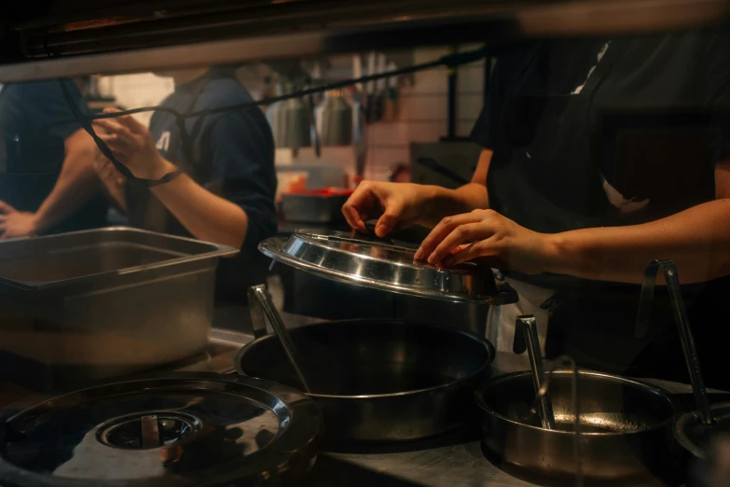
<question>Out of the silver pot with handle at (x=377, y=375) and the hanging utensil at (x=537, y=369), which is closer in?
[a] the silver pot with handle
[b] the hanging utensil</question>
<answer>b</answer>
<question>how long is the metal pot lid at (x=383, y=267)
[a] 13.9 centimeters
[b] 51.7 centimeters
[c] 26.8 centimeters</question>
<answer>c</answer>
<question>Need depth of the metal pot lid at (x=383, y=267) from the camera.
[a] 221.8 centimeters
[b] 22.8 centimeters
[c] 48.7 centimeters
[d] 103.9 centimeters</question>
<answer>d</answer>
